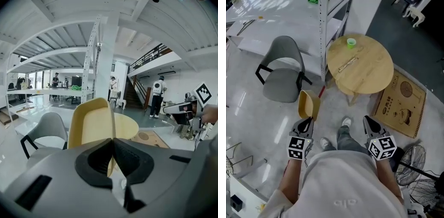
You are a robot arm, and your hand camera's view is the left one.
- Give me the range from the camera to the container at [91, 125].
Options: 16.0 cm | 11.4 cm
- 16.0 cm
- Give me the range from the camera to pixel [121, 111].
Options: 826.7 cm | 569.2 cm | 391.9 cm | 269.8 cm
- 269.8 cm
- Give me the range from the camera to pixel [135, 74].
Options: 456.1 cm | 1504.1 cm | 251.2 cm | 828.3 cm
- 456.1 cm
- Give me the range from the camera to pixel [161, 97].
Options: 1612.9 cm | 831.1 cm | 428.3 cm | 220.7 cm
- 220.7 cm
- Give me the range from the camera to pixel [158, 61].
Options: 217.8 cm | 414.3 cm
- 217.8 cm
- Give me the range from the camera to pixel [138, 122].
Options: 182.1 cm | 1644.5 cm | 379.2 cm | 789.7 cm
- 182.1 cm
